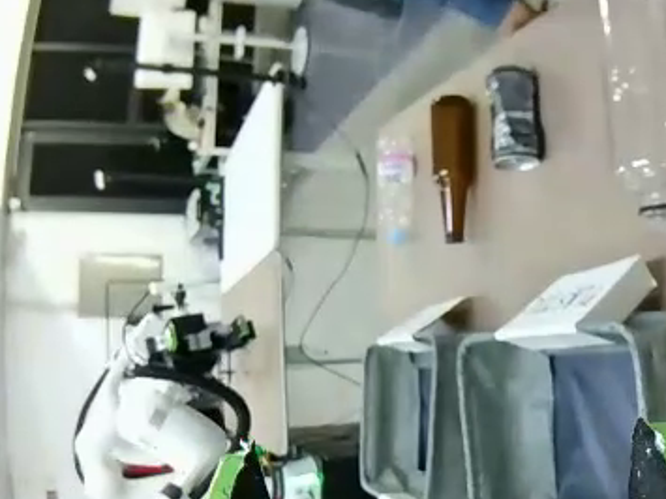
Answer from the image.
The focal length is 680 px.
The grey basket at (505, 379) is how far from the dark can at (518, 136)?
(A) 41.5 cm
(B) 16.8 cm
(C) 26.4 cm
C
Length of the dark can at (518, 136)?
(A) 5.9 cm
(B) 12.1 cm
B
Edge to edge, how wide is the dark can at (518, 136)?
(A) 5.3 cm
(B) 7.4 cm
A
